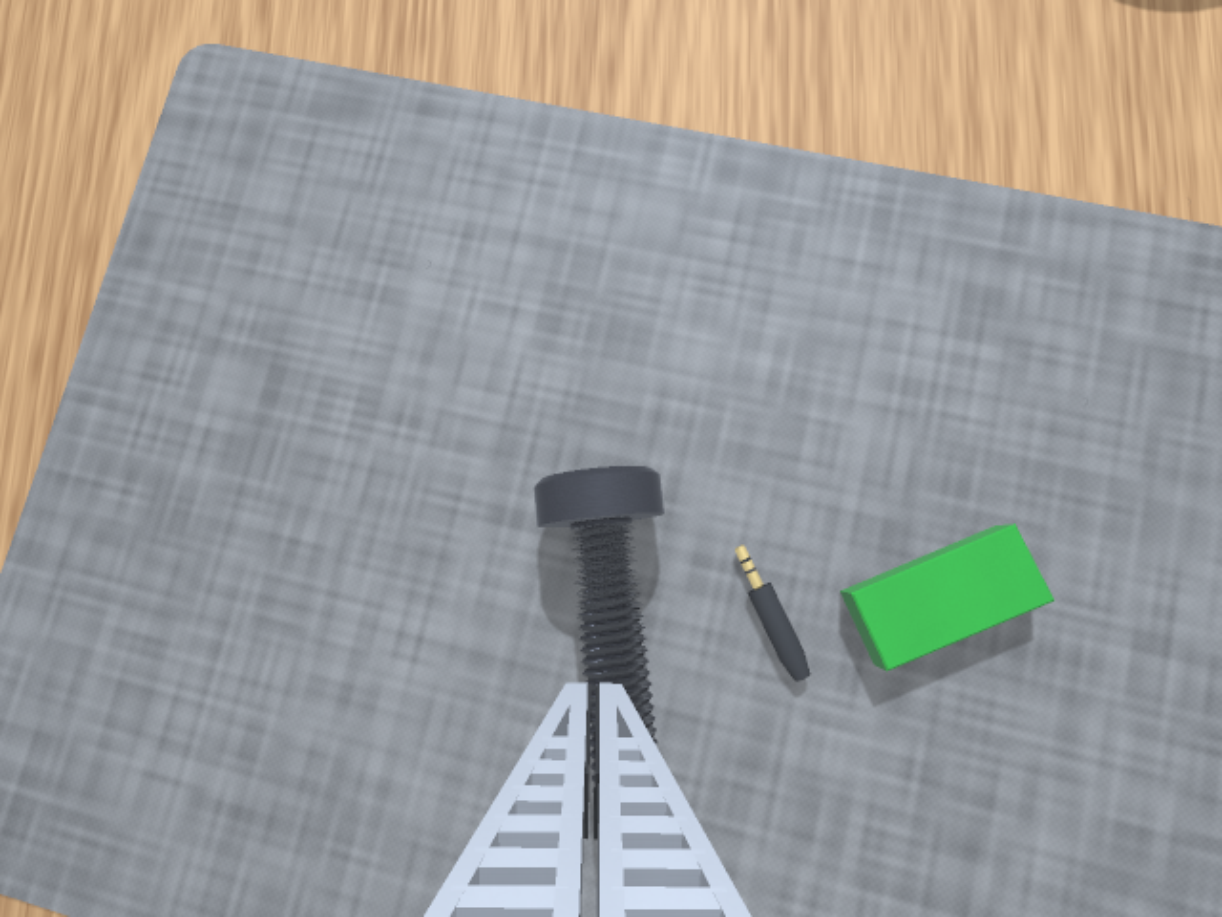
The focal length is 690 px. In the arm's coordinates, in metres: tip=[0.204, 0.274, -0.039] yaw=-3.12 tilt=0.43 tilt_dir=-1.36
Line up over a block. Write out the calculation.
Block: at (946, 597)
Where the gripper would land: (610, 669)
Error right in the picture: about 0.096 m
Error up in the picture: about 0.021 m
Picture right, in the arm's axes = (cos(yaw), sin(yaw)) = (cos(-3.12), sin(-3.12)) = (-1.000, -0.022)
Picture up, in the arm's axes = (-sin(yaw), cos(yaw)) = (0.022, -1.000)
Move = error right * picture right + error up * picture up = 0.096 * (-1.000, -0.022) + 0.021 * (0.022, -1.000) = (-0.096, -0.023) m
New position = tip + move = (0.204, 0.274) + (-0.096, -0.023) = (0.108, 0.251) m
Distance to move = sqrt((-0.096)^2 + (-0.023)^2) = 0.099 m
Lined up to begin with (within 0.02 m)? 0.099 >= 0.02, so no
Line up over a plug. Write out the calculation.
Plug: at (774, 619)
Where the gripper would land: (610, 669)
Error right in the picture: about 0.048 m
Error up in the picture: about 0.013 m
Picture right, in the arm's axes = (cos(yaw), sin(yaw)) = (cos(-3.12), sin(-3.12)) = (-1.000, -0.022)
Picture up, in the arm's axes = (-sin(yaw), cos(yaw)) = (0.022, -1.000)
Move = error right * picture right + error up * picture up = 0.048 * (-1.000, -0.022) + 0.013 * (0.022, -1.000) = (-0.048, -0.014) m
New position = tip + move = (0.204, 0.274) + (-0.048, -0.014) = (0.156, 0.260) m
Distance to move = sqrt((-0.048)^2 + (-0.014)^2) = 0.050 m
Lined up to begin with (within 0.02 m)? 0.050 >= 0.02, so no
